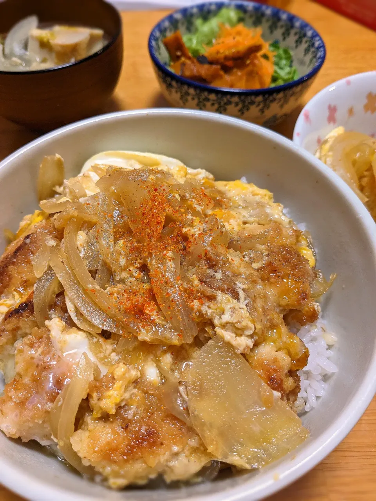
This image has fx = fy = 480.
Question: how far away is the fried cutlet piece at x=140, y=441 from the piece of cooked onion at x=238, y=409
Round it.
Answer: About 0.04 m.

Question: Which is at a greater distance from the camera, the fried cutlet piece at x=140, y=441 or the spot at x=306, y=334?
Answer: The spot at x=306, y=334 is the more distant one.

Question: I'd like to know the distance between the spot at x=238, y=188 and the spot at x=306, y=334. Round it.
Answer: Around 0.09 m, point to point.

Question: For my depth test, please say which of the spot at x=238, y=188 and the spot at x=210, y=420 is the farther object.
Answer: The spot at x=238, y=188 is further away.

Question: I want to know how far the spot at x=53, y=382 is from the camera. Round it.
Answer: Approximately 0.19 m.

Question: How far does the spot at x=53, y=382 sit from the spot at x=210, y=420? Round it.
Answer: About 0.06 m.

